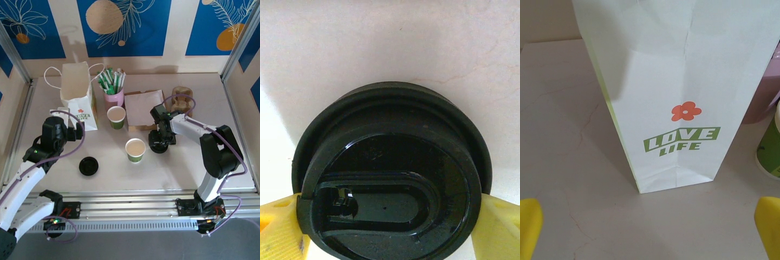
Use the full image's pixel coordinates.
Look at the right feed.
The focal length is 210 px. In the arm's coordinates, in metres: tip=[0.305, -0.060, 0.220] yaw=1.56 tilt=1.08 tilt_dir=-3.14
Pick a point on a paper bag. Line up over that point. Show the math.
Paper bag: at (687, 81)
Where the gripper would land: (654, 256)
Offset right in the picture ≈ 0.028 m
Offset up in the picture ≈ 0.087 m
Picture right, in the arm's axes = (cos(yaw), sin(yaw)) = (cos(1.56), sin(1.56)) = (0.011, 1.000)
Picture up, in the arm's axes = (-sin(yaw), cos(yaw)) = (-1.000, 0.011)
Move = offset right × picture right + offset up × picture up = 0.028 × (0.011, 1.000) + 0.087 × (-1.000, 0.011) = (-0.087, 0.029) m
Target = tip + move = (0.305, -0.060) + (-0.087, 0.029) = (0.218, -0.031) m
Length of the move = √((-0.087)² + 0.029²) = 0.092 m
Lined up before the move (within 0.02 m)? 0.092 ≥ 0.02, so no
